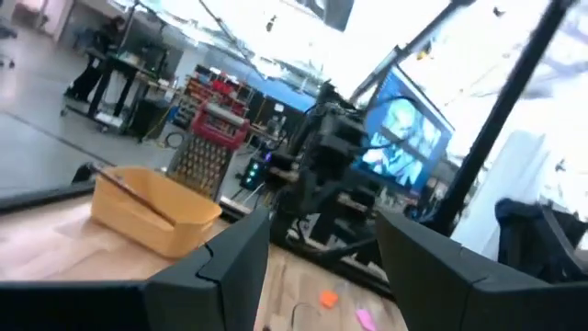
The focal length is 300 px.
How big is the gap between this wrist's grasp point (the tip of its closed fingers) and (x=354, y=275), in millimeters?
767

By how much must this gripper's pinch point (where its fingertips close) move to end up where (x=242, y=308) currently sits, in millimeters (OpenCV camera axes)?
(-24, 15, -36)

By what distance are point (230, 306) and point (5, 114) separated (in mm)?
3769

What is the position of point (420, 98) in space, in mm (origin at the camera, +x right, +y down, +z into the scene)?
(554, -312, 1326)

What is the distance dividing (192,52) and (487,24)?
12.282ft

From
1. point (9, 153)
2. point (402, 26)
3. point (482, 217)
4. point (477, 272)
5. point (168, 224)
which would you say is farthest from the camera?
point (402, 26)

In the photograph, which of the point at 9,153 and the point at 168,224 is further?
the point at 9,153

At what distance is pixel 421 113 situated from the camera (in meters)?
1.35

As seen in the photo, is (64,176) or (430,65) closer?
(64,176)

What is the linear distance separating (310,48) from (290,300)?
405.7cm

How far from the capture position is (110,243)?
479mm

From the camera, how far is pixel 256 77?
433.2 cm

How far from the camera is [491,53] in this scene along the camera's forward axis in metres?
3.27

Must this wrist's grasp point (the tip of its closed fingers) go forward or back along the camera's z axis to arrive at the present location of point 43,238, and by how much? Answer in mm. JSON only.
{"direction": "forward", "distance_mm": 312}

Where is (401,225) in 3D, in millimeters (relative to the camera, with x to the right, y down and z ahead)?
(32, 17, 90)

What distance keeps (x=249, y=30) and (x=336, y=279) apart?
4.22 m

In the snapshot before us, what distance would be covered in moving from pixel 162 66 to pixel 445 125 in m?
4.06

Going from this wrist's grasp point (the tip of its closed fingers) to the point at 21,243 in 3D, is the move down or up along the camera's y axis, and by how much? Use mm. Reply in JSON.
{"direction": "down", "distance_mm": 82}

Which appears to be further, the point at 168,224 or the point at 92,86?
the point at 92,86

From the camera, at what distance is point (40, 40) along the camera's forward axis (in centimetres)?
393.5

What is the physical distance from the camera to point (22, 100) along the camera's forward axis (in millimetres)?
3158

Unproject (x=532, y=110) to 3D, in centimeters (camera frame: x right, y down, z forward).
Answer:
(247.7, -60.6, 309.0)

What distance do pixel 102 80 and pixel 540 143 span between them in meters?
4.89

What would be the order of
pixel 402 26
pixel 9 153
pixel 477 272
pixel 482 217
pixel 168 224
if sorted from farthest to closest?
1. pixel 402 26
2. pixel 482 217
3. pixel 9 153
4. pixel 168 224
5. pixel 477 272

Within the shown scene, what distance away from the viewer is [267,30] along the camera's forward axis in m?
4.18

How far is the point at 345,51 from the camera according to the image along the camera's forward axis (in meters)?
4.04

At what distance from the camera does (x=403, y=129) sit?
4.350 feet
